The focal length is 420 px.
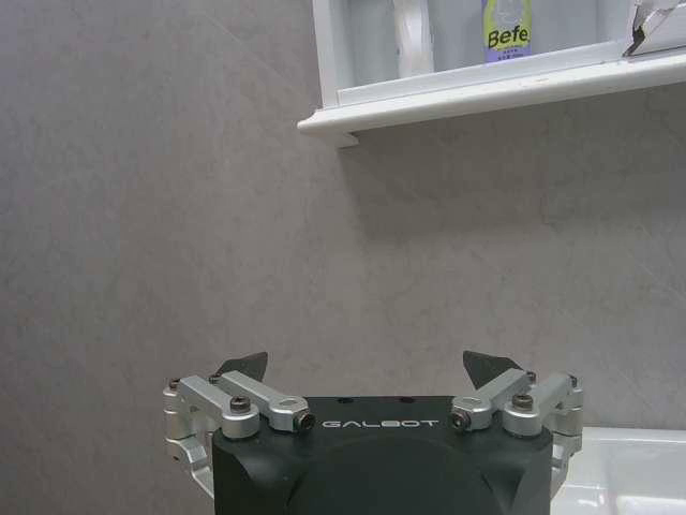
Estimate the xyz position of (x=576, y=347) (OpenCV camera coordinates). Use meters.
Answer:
(0.271, 0.099, 0.491)

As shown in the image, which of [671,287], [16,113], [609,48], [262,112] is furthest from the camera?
[16,113]

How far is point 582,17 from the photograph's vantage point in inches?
17.41

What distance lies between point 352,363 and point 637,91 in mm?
455

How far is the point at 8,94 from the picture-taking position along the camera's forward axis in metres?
0.68

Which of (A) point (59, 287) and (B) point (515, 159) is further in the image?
(A) point (59, 287)

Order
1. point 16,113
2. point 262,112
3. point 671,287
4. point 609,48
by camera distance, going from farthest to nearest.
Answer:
point 16,113, point 262,112, point 671,287, point 609,48

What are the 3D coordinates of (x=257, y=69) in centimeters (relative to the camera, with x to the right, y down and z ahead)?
(-11.6, -25.9, 56.1)

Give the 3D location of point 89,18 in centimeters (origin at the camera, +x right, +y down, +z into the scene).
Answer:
(-37.7, -36.0, 61.6)

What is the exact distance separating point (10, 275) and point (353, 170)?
64.0 cm

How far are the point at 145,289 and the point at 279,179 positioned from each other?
0.28 metres

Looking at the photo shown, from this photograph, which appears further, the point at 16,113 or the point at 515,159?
the point at 16,113

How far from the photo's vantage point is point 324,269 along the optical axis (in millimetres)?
565

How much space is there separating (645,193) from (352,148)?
0.33 m

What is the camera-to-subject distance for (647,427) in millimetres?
481

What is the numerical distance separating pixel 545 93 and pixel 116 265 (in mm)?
632

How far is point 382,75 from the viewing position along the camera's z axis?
510mm

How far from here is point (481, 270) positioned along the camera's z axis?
50.8cm

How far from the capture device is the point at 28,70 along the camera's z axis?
65.8 cm

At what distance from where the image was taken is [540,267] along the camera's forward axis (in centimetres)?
48.9

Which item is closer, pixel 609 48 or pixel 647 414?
pixel 609 48

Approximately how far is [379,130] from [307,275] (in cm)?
21.0

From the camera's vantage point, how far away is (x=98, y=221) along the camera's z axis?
66.2cm
